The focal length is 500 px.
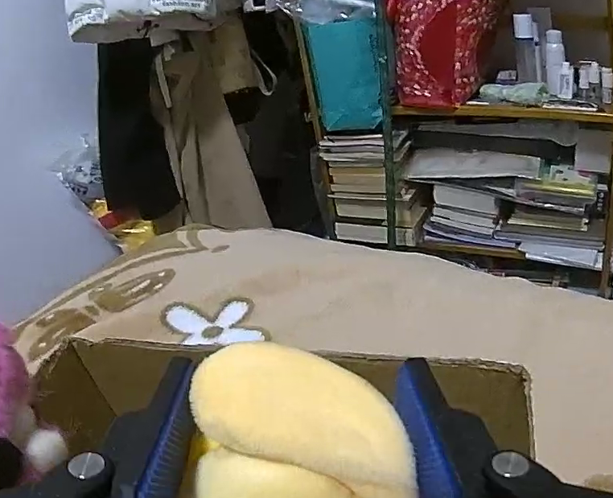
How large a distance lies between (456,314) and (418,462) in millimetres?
334

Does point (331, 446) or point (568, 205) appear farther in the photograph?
point (568, 205)

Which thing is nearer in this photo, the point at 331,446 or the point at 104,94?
the point at 331,446

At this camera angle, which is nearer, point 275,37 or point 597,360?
point 597,360

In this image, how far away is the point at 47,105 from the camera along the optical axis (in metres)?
1.15

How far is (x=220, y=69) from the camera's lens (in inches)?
43.81

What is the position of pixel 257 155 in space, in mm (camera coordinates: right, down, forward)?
(-122, -234, 1229)

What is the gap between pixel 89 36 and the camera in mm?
827

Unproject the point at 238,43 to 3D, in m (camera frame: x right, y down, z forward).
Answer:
(-0.161, -0.488, 1.106)

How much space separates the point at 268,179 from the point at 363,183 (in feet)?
0.86

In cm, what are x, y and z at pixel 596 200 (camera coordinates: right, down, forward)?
(61.0, -10.0, 91.5)

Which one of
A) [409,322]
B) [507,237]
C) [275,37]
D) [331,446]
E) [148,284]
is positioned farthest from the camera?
[275,37]

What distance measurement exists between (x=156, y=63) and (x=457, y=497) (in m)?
1.13

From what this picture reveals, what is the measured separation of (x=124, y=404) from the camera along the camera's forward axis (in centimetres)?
27.8

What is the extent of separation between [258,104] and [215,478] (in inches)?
47.45

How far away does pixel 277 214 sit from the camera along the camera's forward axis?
1.28m

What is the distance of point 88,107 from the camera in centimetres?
123.4

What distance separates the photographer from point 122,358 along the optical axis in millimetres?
258

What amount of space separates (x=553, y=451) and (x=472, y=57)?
84.9cm

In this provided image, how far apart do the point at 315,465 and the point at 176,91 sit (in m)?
1.12

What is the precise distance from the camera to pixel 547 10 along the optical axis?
0.88 m

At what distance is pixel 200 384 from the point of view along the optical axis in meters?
0.10

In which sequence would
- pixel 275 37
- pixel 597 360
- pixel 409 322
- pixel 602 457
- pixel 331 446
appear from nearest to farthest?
1. pixel 331 446
2. pixel 602 457
3. pixel 597 360
4. pixel 409 322
5. pixel 275 37
